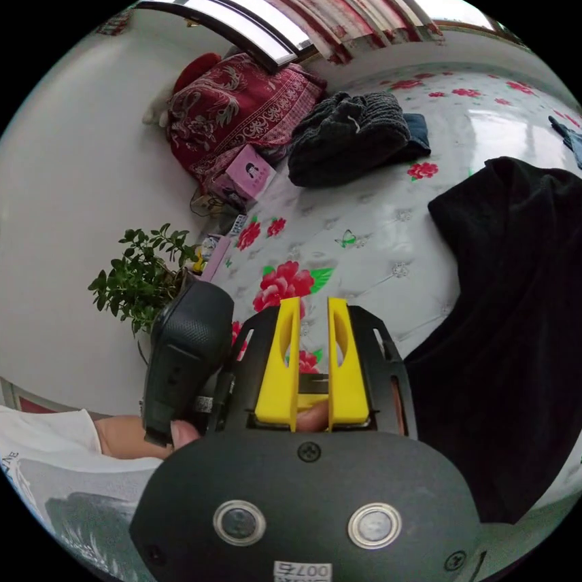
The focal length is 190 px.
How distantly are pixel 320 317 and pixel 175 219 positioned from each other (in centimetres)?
110.4

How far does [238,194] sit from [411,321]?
872 millimetres

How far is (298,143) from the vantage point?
1.560 ft

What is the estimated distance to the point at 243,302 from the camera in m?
0.602

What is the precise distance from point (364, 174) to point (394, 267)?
33.3 cm

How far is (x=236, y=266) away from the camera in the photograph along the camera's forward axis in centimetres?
71.8

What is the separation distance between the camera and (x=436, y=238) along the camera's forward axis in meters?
0.296

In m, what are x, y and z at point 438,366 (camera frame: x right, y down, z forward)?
(0.213, 0.106, 0.210)

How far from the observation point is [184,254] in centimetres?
60.8

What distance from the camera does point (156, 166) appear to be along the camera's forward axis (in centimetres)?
83.4

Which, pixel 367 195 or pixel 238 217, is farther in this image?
pixel 238 217

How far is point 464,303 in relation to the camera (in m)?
0.202

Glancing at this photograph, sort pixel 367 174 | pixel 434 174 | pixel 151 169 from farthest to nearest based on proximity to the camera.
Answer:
pixel 151 169 → pixel 367 174 → pixel 434 174

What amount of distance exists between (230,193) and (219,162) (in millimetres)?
198

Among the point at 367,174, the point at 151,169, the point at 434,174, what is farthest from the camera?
the point at 151,169

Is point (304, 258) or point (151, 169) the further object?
point (151, 169)

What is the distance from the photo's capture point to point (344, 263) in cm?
41.4

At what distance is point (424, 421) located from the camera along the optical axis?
20.0 cm

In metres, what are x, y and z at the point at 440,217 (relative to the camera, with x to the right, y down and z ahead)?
(0.282, -0.146, 0.281)

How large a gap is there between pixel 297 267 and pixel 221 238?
19.77 inches

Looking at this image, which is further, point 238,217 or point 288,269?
point 238,217

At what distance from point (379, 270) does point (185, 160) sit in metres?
1.262

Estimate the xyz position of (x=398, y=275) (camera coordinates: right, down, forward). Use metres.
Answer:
(0.203, -0.032, 0.324)
